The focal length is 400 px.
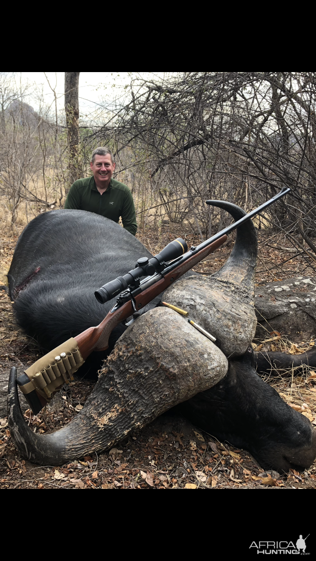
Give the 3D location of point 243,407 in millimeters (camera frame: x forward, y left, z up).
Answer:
(2498, -537, -797)

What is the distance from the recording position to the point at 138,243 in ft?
15.3

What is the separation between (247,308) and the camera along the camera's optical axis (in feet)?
8.97

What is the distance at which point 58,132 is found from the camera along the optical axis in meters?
10.0

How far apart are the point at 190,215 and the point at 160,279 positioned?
5326 mm

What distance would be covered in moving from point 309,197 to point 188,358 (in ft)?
13.9

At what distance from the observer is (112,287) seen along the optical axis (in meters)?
2.55

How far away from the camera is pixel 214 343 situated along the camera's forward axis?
239 cm

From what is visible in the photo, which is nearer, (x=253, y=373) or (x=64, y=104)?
(x=253, y=373)

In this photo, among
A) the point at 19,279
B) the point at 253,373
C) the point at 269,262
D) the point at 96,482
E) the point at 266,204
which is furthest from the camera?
the point at 269,262

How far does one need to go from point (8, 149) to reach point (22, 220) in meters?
1.57

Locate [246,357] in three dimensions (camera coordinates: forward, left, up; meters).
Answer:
(2.69, -0.60, -0.52)

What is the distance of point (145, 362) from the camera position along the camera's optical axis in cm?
222

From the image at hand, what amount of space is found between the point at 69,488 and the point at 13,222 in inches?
290

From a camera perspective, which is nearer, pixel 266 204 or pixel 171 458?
pixel 171 458

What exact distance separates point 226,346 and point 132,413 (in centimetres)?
72

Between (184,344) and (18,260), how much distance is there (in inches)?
123

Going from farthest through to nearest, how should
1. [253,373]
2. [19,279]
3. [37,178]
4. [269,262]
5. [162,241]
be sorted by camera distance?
[37,178], [162,241], [269,262], [19,279], [253,373]

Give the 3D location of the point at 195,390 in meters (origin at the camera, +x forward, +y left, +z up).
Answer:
(2.24, -0.21, -0.62)

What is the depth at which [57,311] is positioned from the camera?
118 inches

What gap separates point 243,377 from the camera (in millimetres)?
2588

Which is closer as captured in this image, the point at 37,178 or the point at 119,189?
the point at 119,189

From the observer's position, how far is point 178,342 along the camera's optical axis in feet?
7.20
